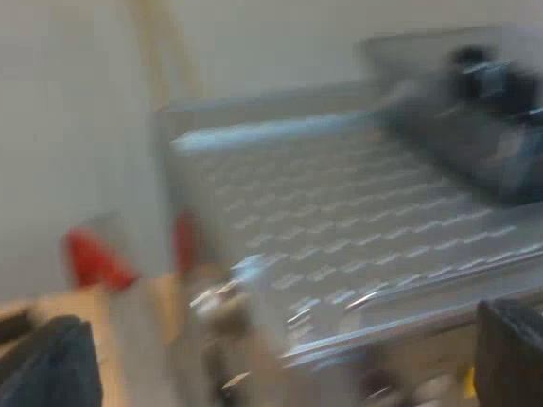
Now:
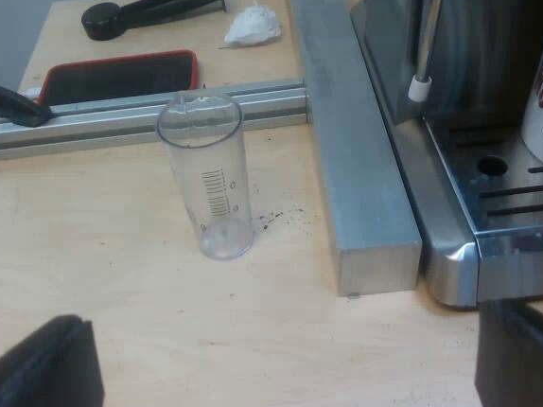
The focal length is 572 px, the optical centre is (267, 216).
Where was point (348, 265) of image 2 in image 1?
out of view
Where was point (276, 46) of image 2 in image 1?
hidden
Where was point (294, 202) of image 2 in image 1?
out of view
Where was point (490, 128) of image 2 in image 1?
out of view
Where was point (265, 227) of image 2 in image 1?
out of view
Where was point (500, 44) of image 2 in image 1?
out of view
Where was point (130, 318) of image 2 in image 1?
out of view
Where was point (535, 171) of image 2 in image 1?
out of view
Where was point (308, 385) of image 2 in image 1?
out of view
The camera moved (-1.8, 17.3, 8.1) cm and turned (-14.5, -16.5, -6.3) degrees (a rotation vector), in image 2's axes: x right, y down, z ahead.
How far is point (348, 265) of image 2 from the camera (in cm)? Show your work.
Match in image 1: out of view, so can't triangulate
Depth by eye: about 35.6 cm
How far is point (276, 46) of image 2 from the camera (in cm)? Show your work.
Match in image 1: hidden, so can't triangulate
Depth by eye: about 58.2 cm
